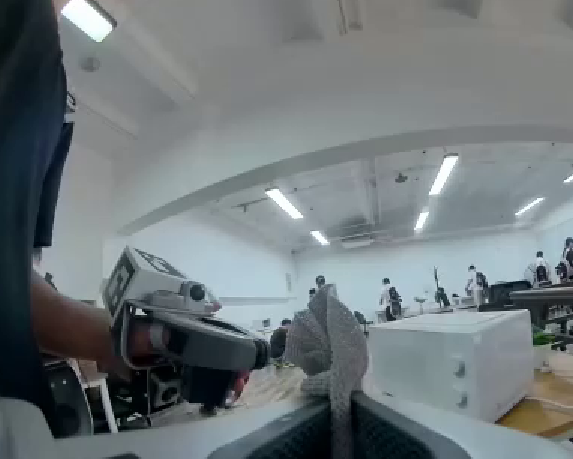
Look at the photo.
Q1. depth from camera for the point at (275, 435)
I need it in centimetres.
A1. 5.8

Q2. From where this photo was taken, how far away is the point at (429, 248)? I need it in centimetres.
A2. 491.1

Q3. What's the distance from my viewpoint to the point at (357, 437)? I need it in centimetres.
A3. 6.8

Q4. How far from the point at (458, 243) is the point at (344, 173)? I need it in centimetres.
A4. 357.9

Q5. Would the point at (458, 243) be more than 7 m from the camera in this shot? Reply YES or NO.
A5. NO

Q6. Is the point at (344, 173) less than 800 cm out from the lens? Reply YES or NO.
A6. YES

